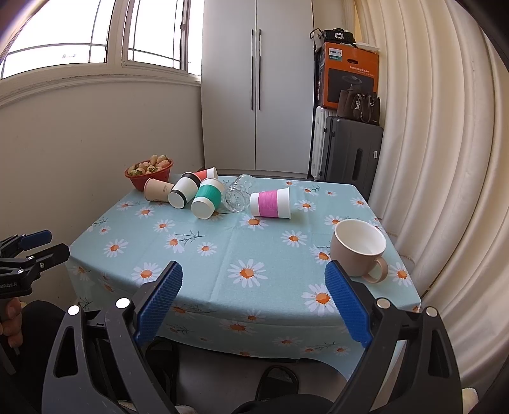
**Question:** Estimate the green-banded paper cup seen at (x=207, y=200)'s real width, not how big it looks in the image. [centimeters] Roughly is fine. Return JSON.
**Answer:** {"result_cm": 6}

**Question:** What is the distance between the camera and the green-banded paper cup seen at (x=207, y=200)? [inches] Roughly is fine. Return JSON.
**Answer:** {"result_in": 18}

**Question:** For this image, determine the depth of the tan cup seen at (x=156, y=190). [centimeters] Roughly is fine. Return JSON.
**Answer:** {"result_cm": 51}

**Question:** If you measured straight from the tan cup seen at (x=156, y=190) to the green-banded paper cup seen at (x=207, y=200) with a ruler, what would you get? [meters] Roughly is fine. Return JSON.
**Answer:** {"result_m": 0.19}

